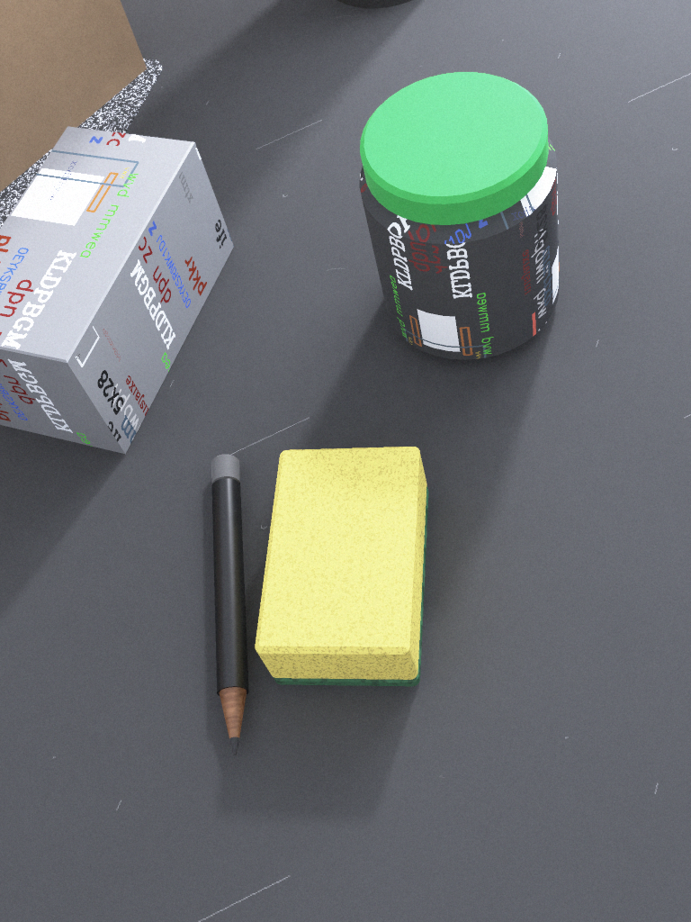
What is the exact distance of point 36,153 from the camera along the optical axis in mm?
614

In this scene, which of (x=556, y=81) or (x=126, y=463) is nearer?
(x=126, y=463)

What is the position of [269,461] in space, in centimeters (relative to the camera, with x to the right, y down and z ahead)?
(-3.3, 0.0, 48.1)

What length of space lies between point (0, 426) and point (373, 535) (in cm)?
20.8

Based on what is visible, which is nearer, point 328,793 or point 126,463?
point 328,793

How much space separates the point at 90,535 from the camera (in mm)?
477

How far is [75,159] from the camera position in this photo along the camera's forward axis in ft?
1.654

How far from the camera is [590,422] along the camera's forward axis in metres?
0.463

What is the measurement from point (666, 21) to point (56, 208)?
339 millimetres

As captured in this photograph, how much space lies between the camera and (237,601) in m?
0.435

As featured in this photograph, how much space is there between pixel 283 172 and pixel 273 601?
26.6 centimetres

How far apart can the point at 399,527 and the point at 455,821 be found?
4.20 inches

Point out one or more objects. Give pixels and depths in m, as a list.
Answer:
- box [103, 283]: 0.459 m
- jar [462, 213]: 0.414 m

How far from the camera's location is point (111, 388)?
1.554ft

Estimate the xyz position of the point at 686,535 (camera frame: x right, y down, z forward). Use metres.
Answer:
(0.132, 0.029, 0.428)

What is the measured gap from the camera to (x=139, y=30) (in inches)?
26.23

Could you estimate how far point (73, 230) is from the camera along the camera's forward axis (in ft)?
1.572

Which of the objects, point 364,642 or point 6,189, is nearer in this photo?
point 364,642
